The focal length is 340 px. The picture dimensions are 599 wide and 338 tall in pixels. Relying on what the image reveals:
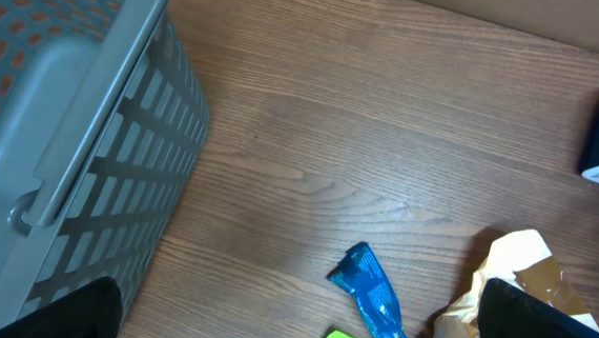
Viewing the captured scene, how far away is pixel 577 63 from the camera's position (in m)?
0.435

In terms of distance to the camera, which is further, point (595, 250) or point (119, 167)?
point (595, 250)

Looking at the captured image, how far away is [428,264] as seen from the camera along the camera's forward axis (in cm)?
40.6

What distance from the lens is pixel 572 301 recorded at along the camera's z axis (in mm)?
361

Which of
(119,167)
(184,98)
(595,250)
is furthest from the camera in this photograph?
(595,250)

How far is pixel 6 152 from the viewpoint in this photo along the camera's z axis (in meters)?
0.402

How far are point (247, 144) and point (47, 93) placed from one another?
252mm

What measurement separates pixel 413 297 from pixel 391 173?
150mm

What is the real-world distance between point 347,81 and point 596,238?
35.3 centimetres

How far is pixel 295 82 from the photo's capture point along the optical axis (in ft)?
1.436

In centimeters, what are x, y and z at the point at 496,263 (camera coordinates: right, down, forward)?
(21.3, 10.3, 36.8)

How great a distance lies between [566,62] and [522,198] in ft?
0.603

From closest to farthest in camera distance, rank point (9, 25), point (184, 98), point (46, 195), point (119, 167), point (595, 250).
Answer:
1. point (46, 195)
2. point (119, 167)
3. point (184, 98)
4. point (9, 25)
5. point (595, 250)

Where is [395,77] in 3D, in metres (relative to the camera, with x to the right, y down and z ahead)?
(0.122, -0.116, 0.437)

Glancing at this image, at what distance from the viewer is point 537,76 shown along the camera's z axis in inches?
17.06

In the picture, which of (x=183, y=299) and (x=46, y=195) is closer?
(x=46, y=195)

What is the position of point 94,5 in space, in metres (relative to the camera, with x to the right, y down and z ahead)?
(-0.209, -0.166, 0.345)

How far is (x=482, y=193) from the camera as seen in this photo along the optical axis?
416 millimetres

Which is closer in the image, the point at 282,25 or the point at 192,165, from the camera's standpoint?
the point at 192,165

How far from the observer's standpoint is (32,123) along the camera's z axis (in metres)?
0.407

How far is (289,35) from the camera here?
1.464ft

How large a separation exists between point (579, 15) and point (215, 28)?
1.423ft

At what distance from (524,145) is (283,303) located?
35.3 cm
